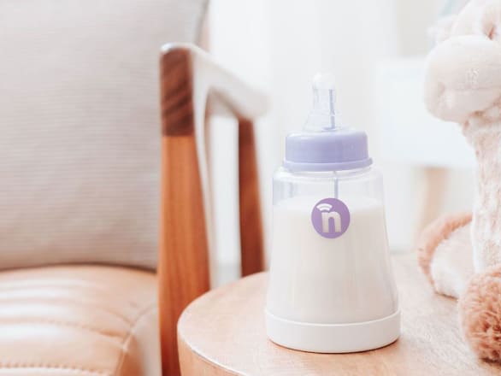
[request] What's the camera's distance to the baby bottle in cm? Number only.
[reply] 62.7
[request] What's the camera's distance to the white bottle base in cm? Number only.
[reply] 62.7
[request] What's the camera's distance to the bottle cap in cm? Number only.
[reply] 62.4
[request] What's the camera's distance to the surface at column 315, row 189 in cm? Number only.
[reply] 64.7
[request] What's the camera's distance to the surface at column 492, row 69 in cm? Number only.
[reply] 62.8
[request] What's the camera's distance to the surface at column 300, row 204 in cm? Number only.
[reply] 64.0
[request] What depth would a depth sensor at the camera report for the surface at column 492, row 315 in cm? Number only.
[reply] 59.6
